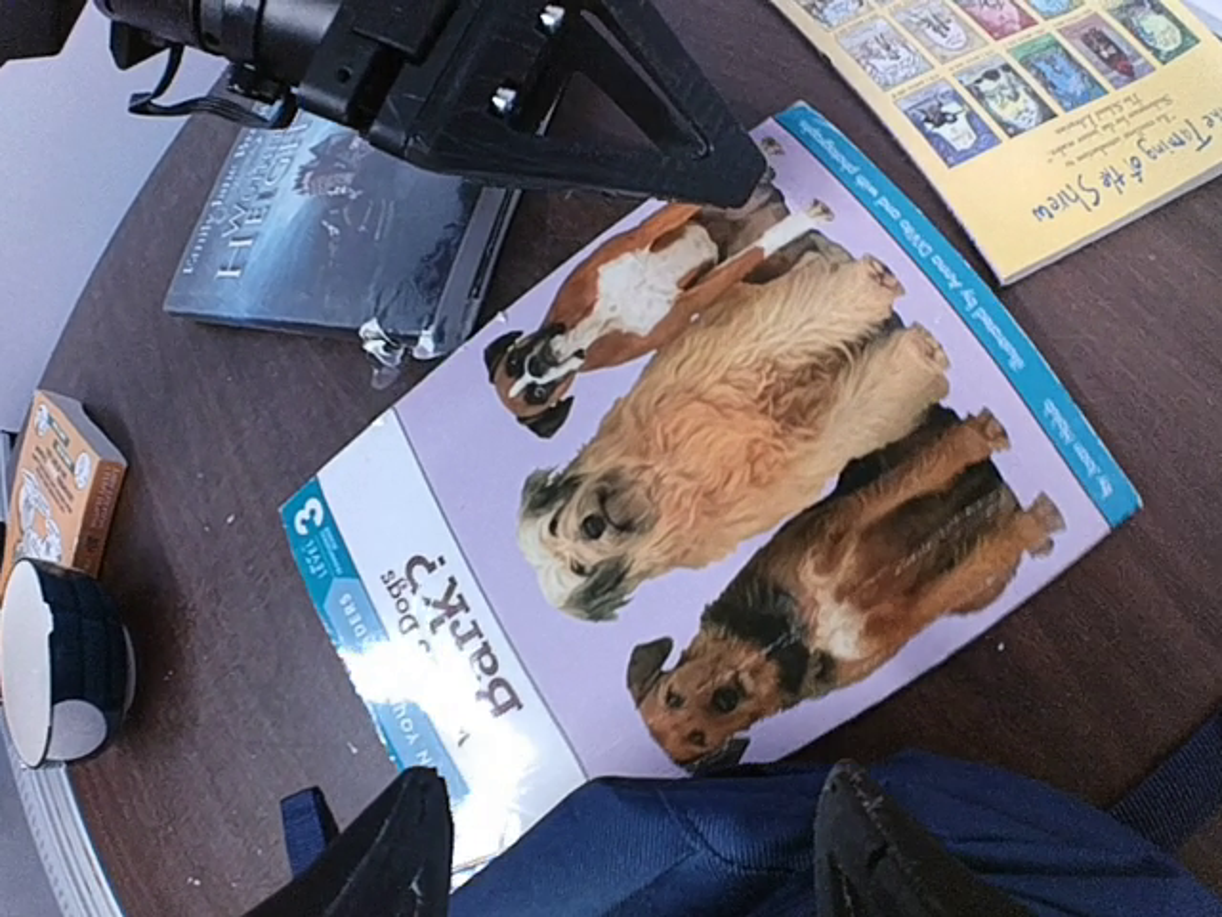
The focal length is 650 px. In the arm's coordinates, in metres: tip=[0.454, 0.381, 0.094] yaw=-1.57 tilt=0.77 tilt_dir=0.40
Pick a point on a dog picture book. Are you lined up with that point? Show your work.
Dog picture book: pixel (764, 440)
Spot straight below the gripper: (730, 735)
Gap right in the picture ≈ 0.014 m
Gap up in the picture ≈ 0.077 m
Picture right, in the arm's axes = (cos(yaw), sin(yaw)) = (cos(-1.57), sin(-1.57)) = (0.001, -1.000)
Picture up, in the arm's axes = (-sin(yaw), cos(yaw)) = (1.000, 0.001)
Move = gap right × picture right + gap up × picture up = 0.014 × (0.001, -1.000) + 0.077 × (1.000, 0.001) = (0.077, -0.014) m
New position = tip + move = (0.454, 0.381) + (0.077, -0.014) = (0.531, 0.367) m
Distance to move = √(0.077² + (-0.014)²) = 0.078 m
Lined up (within 0.02 m)? 0.078 ≥ 0.02, so no
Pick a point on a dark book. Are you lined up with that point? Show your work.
Dark book: pixel (335, 220)
Spot straight below the gripper: (730, 735)
Gap right in the picture ≈ -0.144 m
Gap up in the picture ≈ 0.189 m
Picture right, in the arm's axes = (cos(yaw), sin(yaw)) = (cos(-1.57), sin(-1.57)) = (0.001, -1.000)
Picture up, in the arm's axes = (-sin(yaw), cos(yaw)) = (1.000, 0.001)
Move = gap right × picture right + gap up × picture up = -0.144 × (0.001, -1.000) + 0.189 × (1.000, 0.001) = (0.189, 0.144) m
New position = tip + move = (0.454, 0.381) + (0.189, 0.144) = (0.643, 0.525) m
Distance to move = √(0.189² + 0.144²) = 0.238 m
Lined up (within 0.02 m)? 0.238 ≥ 0.02, so no
